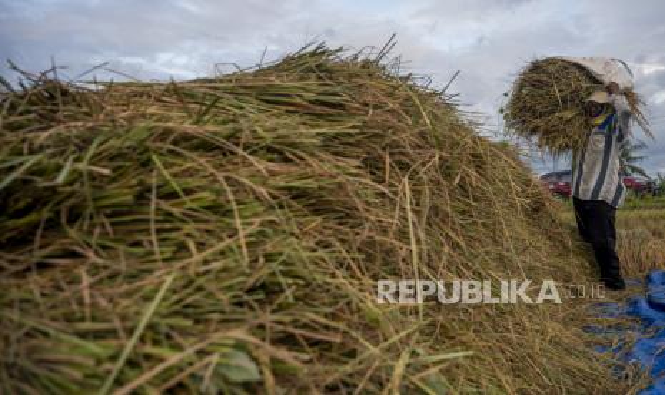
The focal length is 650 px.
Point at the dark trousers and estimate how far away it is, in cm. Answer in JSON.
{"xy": [599, 236], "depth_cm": 492.4}
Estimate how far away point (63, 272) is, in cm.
220.8
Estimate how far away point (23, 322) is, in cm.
209.1
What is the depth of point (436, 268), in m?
2.691
